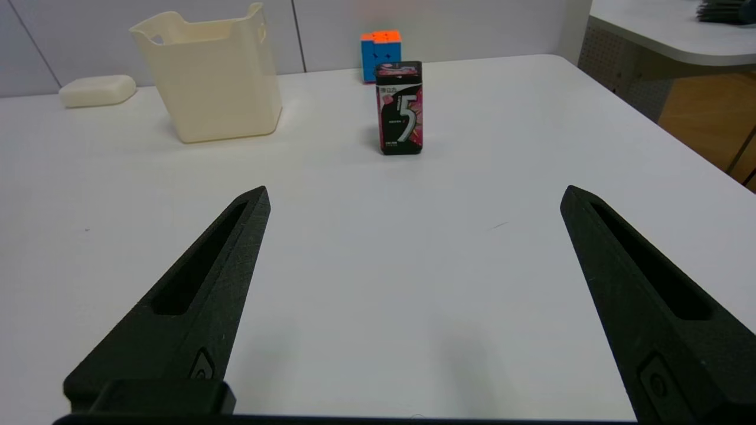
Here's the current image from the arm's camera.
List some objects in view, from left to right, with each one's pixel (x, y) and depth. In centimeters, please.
white soap bar: [107, 90]; 54.7 cm
beige plastic basket: [215, 79]; 39.1 cm
blue orange puzzle cube: [378, 48]; 51.8 cm
black gum box: [399, 85]; 33.7 cm

